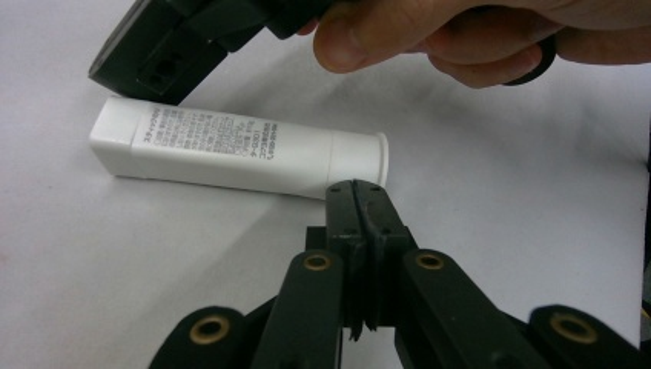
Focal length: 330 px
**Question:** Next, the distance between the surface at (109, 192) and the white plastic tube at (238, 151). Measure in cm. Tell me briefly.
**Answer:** 4.8 cm or so.

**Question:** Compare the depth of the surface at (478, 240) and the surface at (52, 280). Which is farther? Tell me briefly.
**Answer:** The surface at (478, 240) is deeper.

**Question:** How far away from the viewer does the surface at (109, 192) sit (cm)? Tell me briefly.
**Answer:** 11.3 cm.

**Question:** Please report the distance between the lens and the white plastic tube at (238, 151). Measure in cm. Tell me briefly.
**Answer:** 10.8 cm from the camera.

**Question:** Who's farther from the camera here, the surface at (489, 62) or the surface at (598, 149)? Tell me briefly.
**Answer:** The surface at (598, 149) is further away.

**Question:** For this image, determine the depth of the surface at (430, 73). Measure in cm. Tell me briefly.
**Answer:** The camera is 18.2 cm from the surface at (430, 73).

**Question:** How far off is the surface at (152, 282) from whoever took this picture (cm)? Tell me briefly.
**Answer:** Roughly 10.3 cm.

